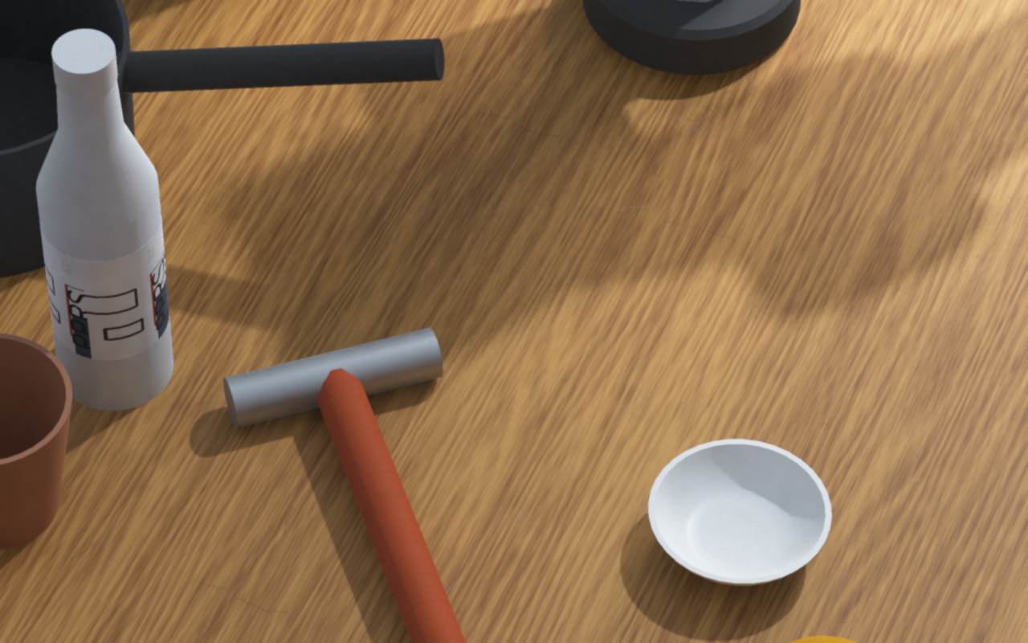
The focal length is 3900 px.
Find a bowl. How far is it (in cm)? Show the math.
Location: (740, 511)
Endpoints: (649, 512), (830, 512)
Span in the image = 830 - 649 = 181 px
True span ≈ 9.0 cm
Distance from the camera = focal length × true span / span in the image = 3900 × 9.0 / 181 = 193.9 cm
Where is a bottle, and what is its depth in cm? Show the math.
Location: (103, 237)
Endpoints: (40, 226), (160, 213)
Span in the image = √((160 - 40)² + (226 - 213)²) = 121 px
True span ≈ 5.9 cm
Distance from the camera = focal length × true span / span in the image = 3900 × 5.9 / 121 = 190.2 cm
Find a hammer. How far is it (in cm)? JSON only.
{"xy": [364, 455], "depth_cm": 195.4}
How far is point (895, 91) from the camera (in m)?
2.161
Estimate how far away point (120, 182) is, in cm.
189.3
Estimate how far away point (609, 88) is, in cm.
216.0
